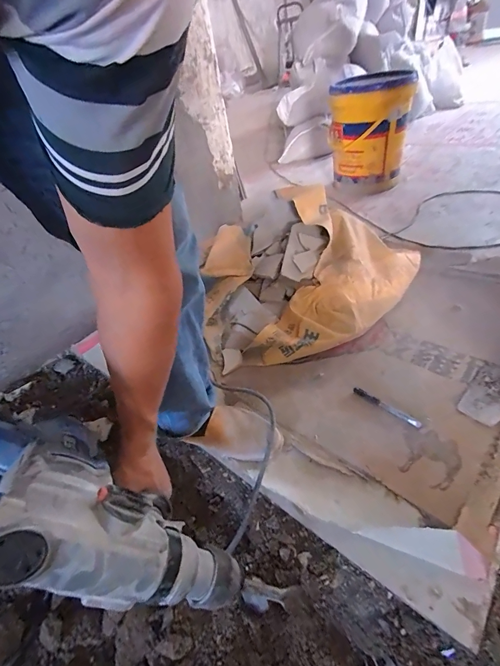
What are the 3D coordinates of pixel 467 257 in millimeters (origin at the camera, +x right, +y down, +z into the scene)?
(605, -211, 926)

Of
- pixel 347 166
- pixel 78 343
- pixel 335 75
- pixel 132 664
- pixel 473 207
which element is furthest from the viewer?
pixel 335 75

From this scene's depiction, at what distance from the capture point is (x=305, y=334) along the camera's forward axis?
69.9cm

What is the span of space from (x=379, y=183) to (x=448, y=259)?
2.270ft

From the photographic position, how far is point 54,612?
440 mm

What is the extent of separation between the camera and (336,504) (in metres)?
0.490

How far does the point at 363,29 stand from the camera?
2017 mm

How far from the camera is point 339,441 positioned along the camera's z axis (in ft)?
1.846

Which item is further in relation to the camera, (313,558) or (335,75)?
(335,75)

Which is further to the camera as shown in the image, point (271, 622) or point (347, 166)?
point (347, 166)

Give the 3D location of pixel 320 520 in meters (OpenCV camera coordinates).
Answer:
(0.099, 0.264, 0.469)

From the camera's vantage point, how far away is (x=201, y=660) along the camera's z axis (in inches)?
15.87

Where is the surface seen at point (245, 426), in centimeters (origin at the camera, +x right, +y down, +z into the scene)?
(-0.9, 16.3, 57.6)

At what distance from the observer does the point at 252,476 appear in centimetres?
54.6

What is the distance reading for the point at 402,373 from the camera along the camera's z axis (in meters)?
0.669

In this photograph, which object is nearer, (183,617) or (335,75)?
(183,617)

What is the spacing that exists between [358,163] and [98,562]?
1.452 meters

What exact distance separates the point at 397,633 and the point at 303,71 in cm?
235.9

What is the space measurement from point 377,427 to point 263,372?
9.76 inches

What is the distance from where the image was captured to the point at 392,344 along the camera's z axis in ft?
2.360

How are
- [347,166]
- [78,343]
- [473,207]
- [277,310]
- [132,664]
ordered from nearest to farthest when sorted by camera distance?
[132,664] < [277,310] < [78,343] < [473,207] < [347,166]

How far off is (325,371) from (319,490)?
24.7 centimetres

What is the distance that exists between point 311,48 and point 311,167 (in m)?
0.637
